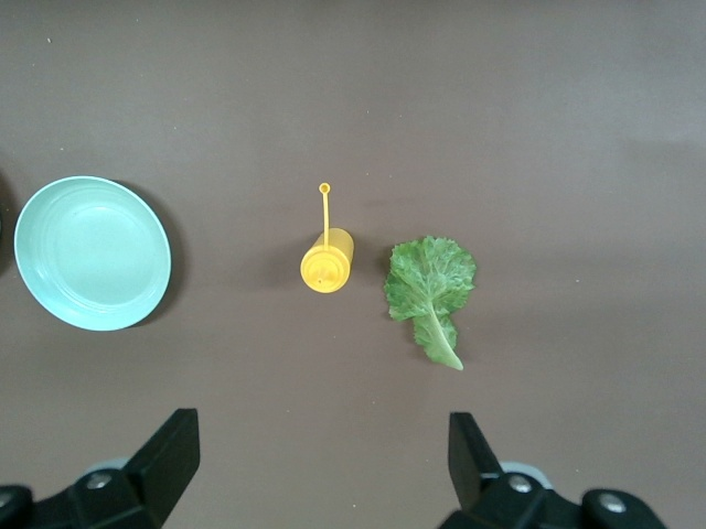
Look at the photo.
[request] Does moving the mint-green plate at pixel (92,245) to the image centre require decreasing its x-coordinate?
[reply] No.
[request] Sliding the camera sideways to get the mint-green plate at pixel (92,245) out of the shot quickest, which way should it move, left or right?
[reply] Right.
